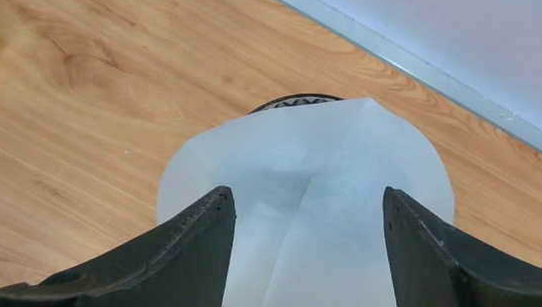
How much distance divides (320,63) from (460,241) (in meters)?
0.35

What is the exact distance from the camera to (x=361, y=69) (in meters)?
0.43

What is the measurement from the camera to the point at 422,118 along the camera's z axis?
426 millimetres

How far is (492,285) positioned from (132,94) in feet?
1.26

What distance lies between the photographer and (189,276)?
0.319 feet

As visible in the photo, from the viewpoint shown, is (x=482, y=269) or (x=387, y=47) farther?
(x=387, y=47)

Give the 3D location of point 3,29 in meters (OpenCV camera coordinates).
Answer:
(-0.236, -0.111, 0.400)

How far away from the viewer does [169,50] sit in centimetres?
41.2

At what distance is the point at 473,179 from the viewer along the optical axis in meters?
0.42

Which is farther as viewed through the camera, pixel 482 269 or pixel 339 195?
pixel 339 195

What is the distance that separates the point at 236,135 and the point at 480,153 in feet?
1.15

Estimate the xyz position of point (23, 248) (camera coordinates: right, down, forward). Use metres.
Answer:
(-0.202, 0.078, 0.372)

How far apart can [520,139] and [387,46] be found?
179 mm

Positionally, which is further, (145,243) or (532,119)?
(532,119)

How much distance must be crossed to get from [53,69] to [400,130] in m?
0.34

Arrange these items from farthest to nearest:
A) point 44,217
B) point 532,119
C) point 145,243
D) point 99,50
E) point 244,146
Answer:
1. point 532,119
2. point 99,50
3. point 44,217
4. point 244,146
5. point 145,243

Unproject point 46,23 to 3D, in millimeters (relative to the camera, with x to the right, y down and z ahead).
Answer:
(-202, -118, 404)

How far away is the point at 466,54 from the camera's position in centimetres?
40.8

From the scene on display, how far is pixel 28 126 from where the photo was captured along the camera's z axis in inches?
15.30

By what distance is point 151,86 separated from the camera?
0.41 meters

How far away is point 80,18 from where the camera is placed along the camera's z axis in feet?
1.34

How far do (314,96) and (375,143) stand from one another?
0.26 m

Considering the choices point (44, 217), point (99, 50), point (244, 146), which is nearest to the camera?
point (244, 146)
